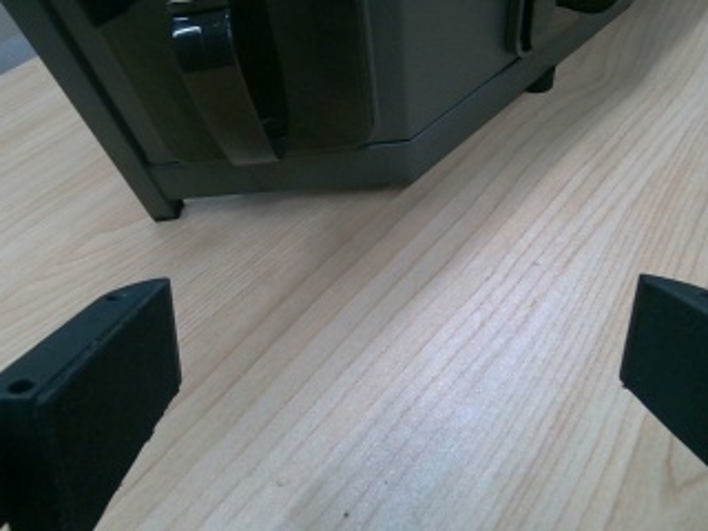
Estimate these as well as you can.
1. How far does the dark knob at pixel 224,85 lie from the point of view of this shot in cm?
~10.5 centimetres
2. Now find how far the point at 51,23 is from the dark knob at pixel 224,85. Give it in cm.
~5.3 centimetres
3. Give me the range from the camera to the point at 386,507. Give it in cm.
~10.5 centimetres
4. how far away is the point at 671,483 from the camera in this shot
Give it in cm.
~10.0 centimetres
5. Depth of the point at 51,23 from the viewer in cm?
~11.8 centimetres
